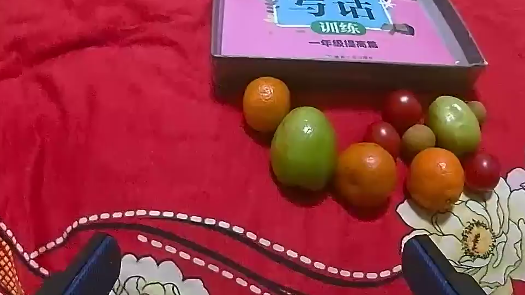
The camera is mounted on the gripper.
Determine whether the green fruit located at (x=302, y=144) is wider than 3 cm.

yes

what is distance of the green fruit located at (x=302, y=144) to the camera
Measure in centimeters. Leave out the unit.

20.1

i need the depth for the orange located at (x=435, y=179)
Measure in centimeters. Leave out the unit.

19.9

